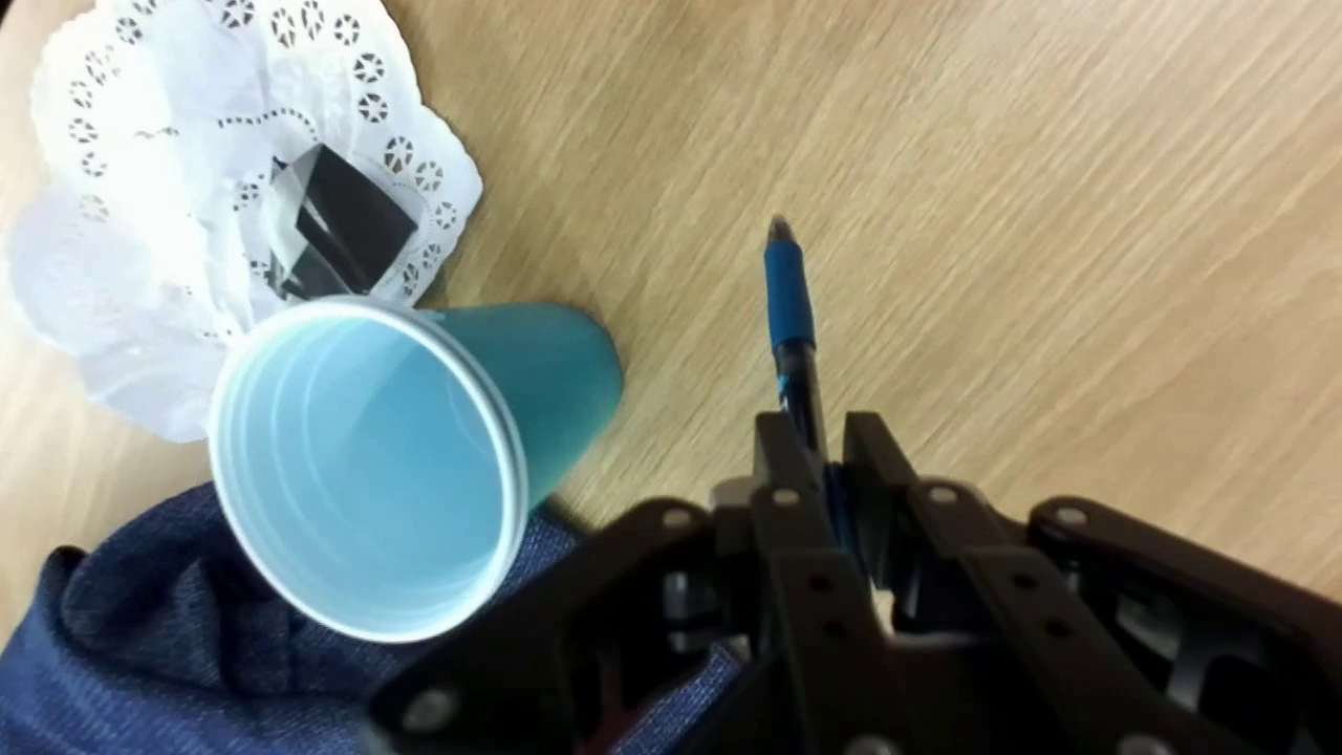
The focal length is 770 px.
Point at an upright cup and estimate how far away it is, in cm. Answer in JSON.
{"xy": [415, 467], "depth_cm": 28.0}
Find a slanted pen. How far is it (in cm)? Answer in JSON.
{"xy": [789, 298], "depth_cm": 19.2}
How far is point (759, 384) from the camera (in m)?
0.300
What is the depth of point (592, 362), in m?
0.282
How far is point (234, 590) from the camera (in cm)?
36.0
